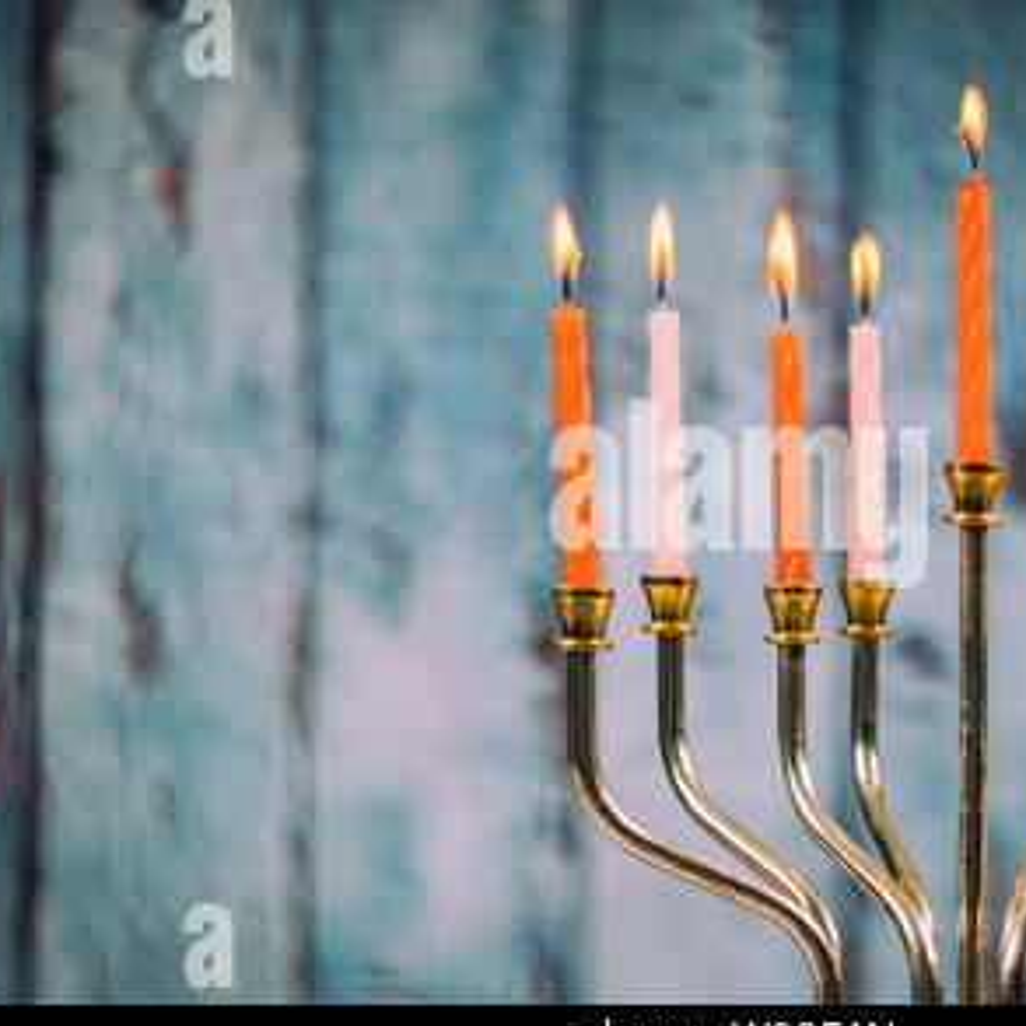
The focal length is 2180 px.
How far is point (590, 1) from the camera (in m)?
0.678
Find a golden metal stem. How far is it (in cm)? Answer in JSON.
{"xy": [975, 716], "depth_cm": 54.4}
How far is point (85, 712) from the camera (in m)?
0.675
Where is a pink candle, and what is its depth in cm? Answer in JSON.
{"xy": [667, 407], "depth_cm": 52.8}
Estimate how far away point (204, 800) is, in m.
0.676
